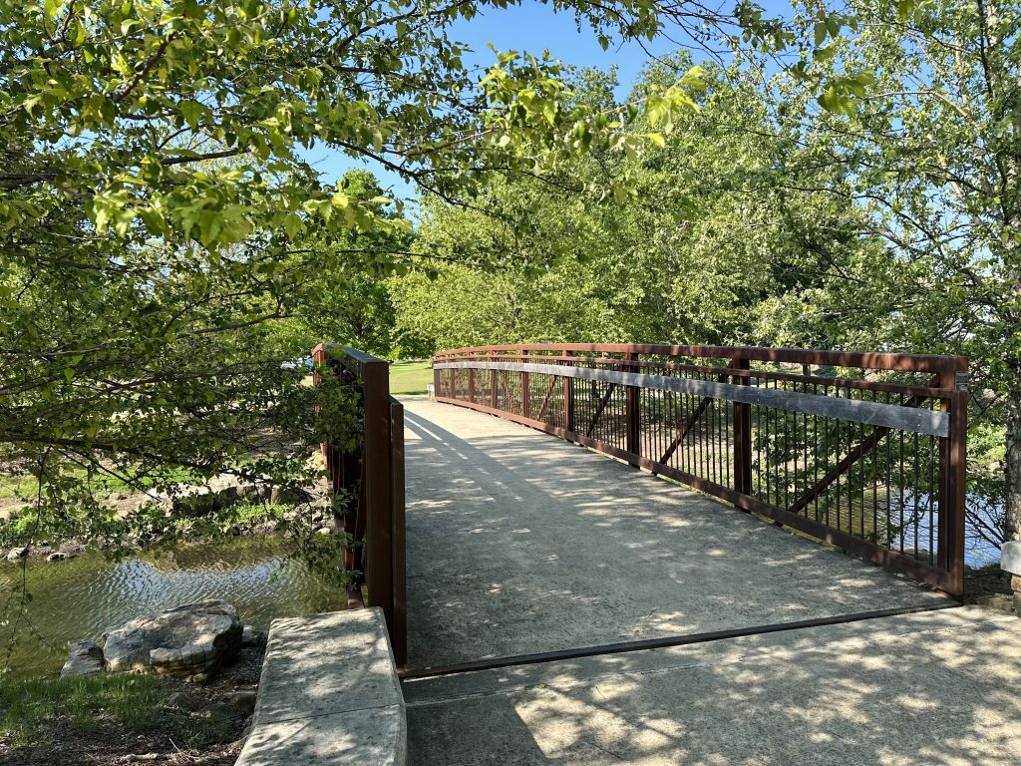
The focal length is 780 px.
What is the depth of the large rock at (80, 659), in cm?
548.8
